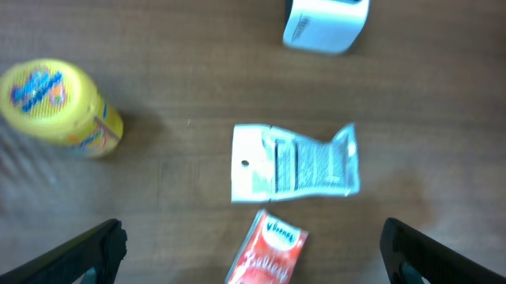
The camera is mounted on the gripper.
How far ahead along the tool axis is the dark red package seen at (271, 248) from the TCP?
0.093 metres forward.

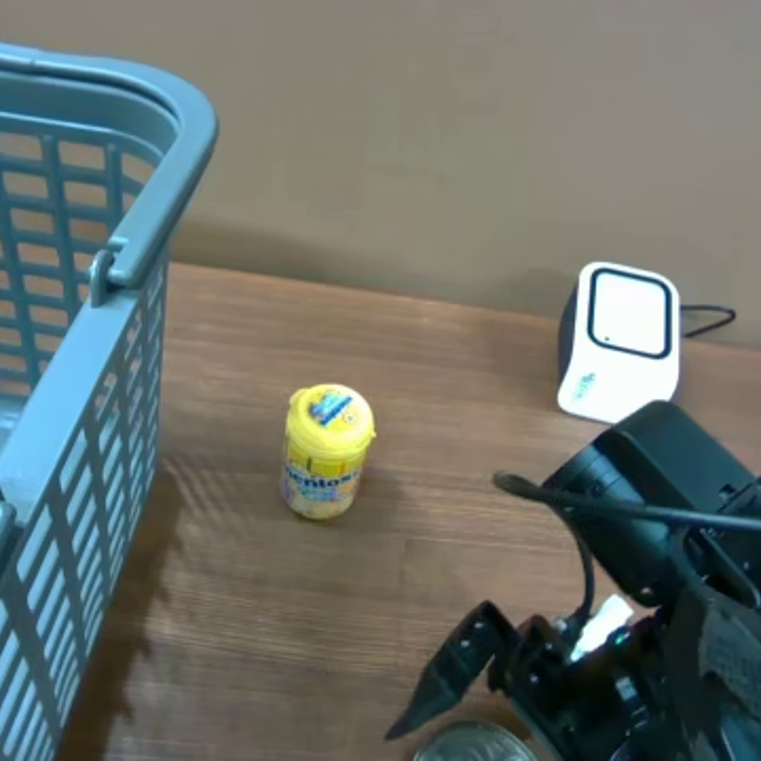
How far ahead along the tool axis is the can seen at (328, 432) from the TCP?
0.306 metres forward.

